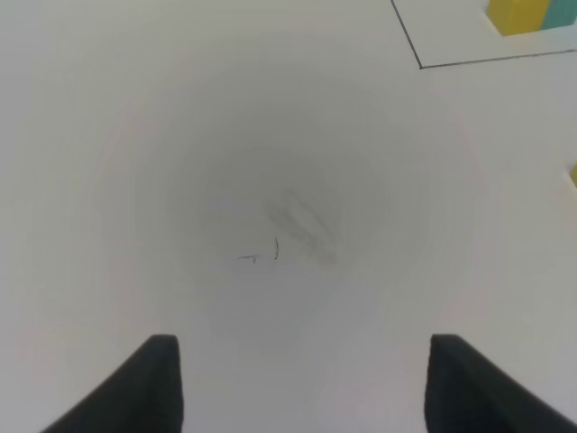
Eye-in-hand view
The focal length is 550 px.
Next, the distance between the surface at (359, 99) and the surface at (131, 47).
8.1 in

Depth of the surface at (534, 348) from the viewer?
12.6 in

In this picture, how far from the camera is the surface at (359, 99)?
17.3 in

